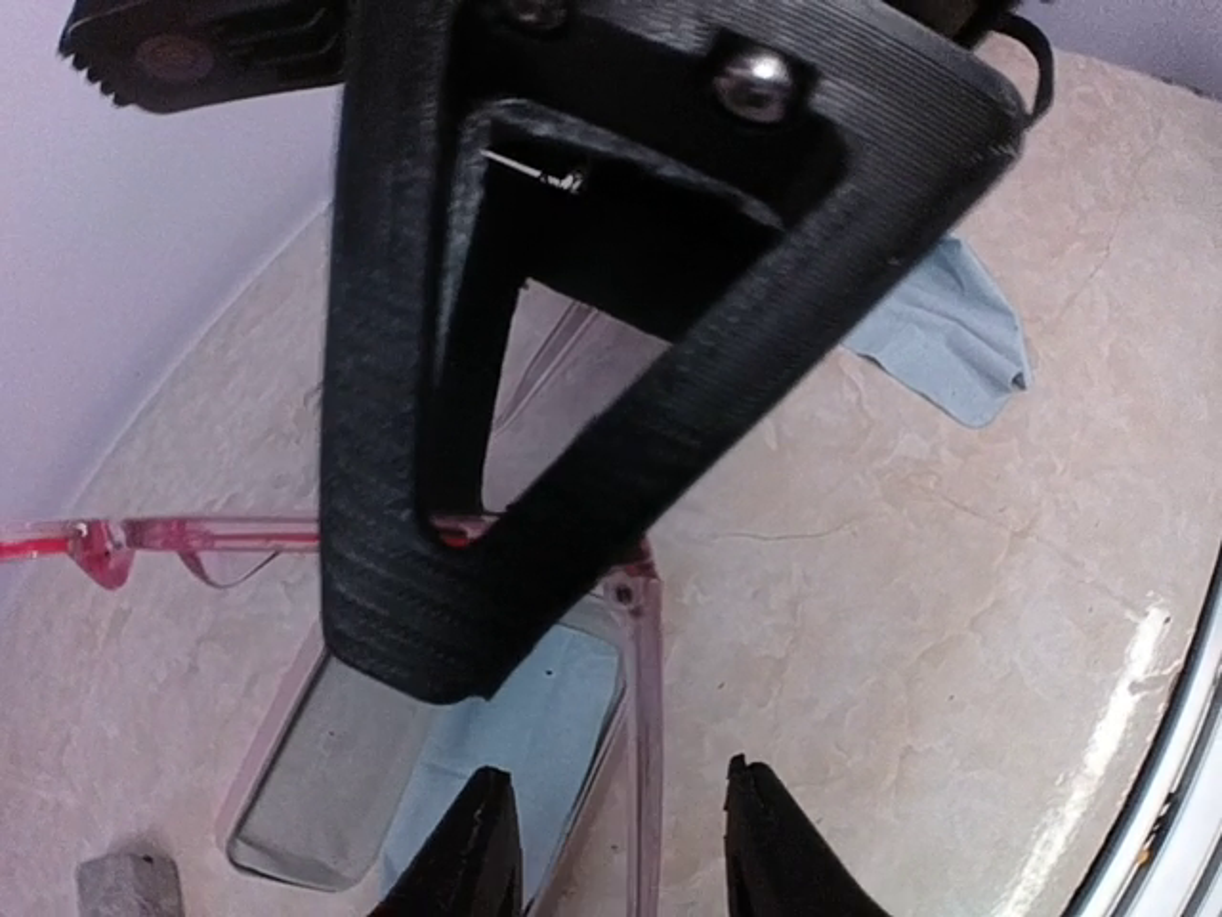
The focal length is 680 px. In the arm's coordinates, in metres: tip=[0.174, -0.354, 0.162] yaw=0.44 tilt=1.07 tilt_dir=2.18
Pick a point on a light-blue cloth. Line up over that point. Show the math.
Light-blue cloth: pixel (944, 333)
Going straight down, the gripper lands at: (620, 793)
Gap right in the image ≈ 0.120 m
Gap up in the image ≈ 0.199 m
Image right, in the arm's axes = (cos(yaw), sin(yaw)) = (cos(0.44), sin(0.44)) = (0.905, 0.426)
Image up, in the arm's axes = (-sin(yaw), cos(yaw)) = (-0.426, 0.905)
Move = gap right × image right + gap up × image up = 0.120 × (0.905, 0.426) + 0.199 × (-0.426, 0.905) = (0.024, 0.231) m
Goal = tip + move = (0.174, -0.354) + (0.024, 0.231) = (0.198, -0.123) m
Distance to move = √(0.024² + 0.231²) = 0.232 m
Lined up to begin with (within 0.02 m)? 0.232 ≥ 0.02, so no
